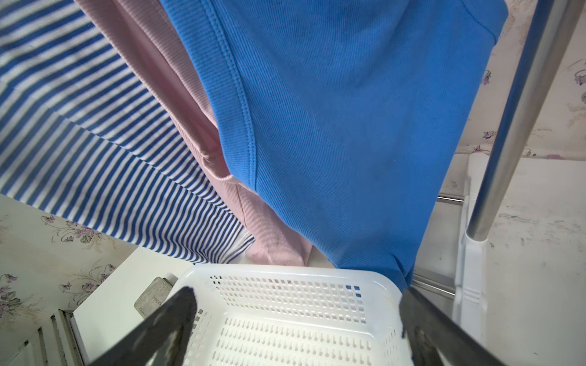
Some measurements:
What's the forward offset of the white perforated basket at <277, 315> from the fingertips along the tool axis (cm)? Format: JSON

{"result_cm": 15.3}

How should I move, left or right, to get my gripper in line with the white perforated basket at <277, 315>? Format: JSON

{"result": "left"}

